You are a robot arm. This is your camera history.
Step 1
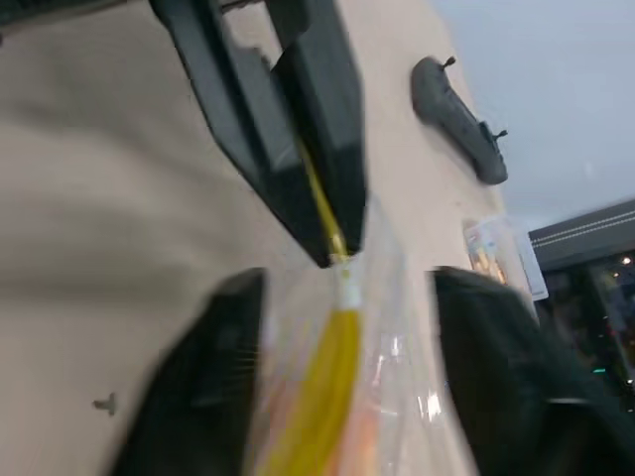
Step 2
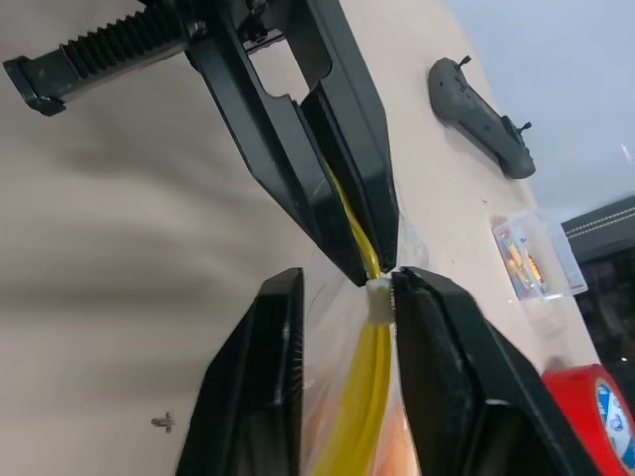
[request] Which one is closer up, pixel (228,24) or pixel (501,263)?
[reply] Pixel (228,24).
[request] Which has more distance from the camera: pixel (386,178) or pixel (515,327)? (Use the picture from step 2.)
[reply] Pixel (515,327).
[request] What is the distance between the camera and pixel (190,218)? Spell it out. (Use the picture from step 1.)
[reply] Eighteen centimetres.
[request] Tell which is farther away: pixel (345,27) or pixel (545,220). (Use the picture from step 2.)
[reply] Pixel (545,220).
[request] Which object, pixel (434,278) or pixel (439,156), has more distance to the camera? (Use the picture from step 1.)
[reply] Pixel (439,156).
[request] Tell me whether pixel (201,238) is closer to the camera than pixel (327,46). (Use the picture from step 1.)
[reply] No.
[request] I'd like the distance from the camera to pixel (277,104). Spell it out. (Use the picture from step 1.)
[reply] Eight centimetres.
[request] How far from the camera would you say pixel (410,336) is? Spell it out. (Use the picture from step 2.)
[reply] Eight centimetres.
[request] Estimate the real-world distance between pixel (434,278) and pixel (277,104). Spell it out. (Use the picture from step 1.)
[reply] Five centimetres.
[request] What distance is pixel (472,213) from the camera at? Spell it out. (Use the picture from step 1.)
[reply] Fifty centimetres.
